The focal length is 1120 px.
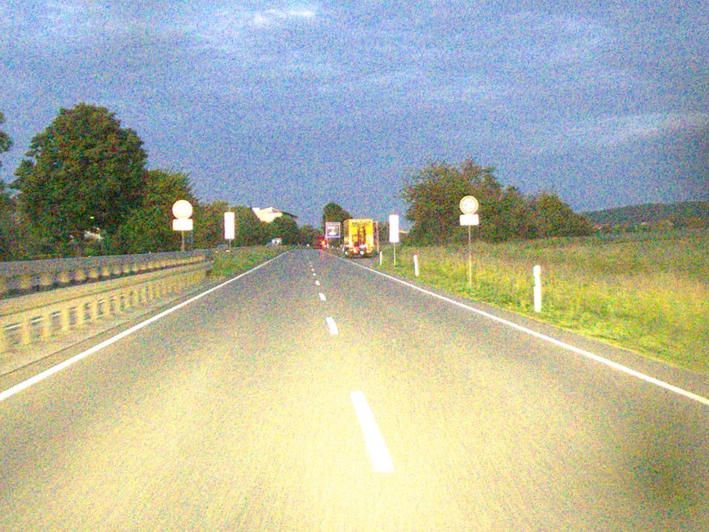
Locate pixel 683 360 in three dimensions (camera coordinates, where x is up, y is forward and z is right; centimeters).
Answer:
(-121, 1505, 443)

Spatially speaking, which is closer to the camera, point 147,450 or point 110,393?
point 147,450

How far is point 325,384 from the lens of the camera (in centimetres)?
1225

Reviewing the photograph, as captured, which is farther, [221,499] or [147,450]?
[147,450]

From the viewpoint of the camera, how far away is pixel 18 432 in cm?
915

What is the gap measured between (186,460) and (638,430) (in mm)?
3836

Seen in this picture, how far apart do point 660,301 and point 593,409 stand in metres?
12.2

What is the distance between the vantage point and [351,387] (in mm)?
12059

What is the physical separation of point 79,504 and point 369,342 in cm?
1124

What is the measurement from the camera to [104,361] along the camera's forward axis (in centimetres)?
1464

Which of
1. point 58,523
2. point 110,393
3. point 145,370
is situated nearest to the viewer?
point 58,523

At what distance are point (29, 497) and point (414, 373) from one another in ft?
23.5

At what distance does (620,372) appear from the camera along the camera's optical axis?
1357 centimetres

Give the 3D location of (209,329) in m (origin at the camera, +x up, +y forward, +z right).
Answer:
(-1.07, 19.93, -2.56)

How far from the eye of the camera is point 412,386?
12.3 m

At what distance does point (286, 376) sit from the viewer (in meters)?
13.2

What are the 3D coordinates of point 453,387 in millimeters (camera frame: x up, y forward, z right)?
(-1252, 12191, 1080)

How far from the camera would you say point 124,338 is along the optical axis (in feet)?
58.9

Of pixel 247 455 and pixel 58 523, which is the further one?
pixel 247 455

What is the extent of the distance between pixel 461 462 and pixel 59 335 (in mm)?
11600

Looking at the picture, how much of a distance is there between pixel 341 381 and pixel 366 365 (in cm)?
177

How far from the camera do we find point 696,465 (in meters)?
7.86

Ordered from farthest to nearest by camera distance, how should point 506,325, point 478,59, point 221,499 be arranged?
point 478,59 > point 506,325 > point 221,499
